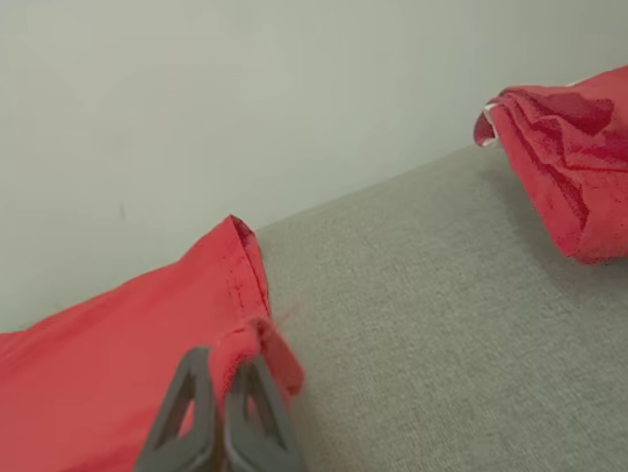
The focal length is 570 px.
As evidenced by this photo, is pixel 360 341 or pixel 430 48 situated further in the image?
pixel 430 48

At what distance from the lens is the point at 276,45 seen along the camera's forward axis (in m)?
0.518

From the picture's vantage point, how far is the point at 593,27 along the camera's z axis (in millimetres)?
552

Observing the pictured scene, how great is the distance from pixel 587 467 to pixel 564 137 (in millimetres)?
134

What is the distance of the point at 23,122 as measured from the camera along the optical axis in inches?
19.90

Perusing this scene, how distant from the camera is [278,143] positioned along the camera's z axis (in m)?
0.551

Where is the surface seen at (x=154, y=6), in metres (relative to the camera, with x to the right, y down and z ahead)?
(-0.132, -0.185, 0.489)

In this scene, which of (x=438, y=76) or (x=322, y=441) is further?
(x=438, y=76)

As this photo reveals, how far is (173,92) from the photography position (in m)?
0.518

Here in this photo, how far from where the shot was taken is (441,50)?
0.541m

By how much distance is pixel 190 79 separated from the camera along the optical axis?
516 millimetres

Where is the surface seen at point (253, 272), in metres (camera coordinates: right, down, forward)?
(-0.038, 0.022, 0.349)

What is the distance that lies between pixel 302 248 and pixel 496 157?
0.134 metres

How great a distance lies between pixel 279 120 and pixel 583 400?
1.299 feet

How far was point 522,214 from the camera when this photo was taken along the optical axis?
315mm

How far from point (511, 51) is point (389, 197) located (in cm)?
23.7

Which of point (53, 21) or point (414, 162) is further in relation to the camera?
point (414, 162)

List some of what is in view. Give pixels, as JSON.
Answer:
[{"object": "red hem", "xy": [252, 344]}]
